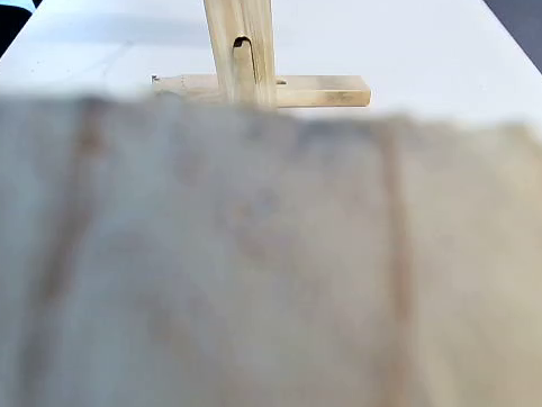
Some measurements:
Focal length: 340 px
What depth would a depth sensor at the camera report for the spot at (63, 20)? 44.4 centimetres
What depth does the camera see the spot at (381, 68) at? 40.1 centimetres
depth check: the spot at (361, 35) beyond the spot at (476, 103)? yes
the depth at the spot at (181, 71)? 39.2 centimetres
Tell me how far it is between the spot at (405, 66) and the spot at (381, 68). 2.9 centimetres
How far from the camera would you say the spot at (405, 66) is? 40.3 centimetres
How much distance separates the camera from the spot at (107, 68)? 39.5 centimetres
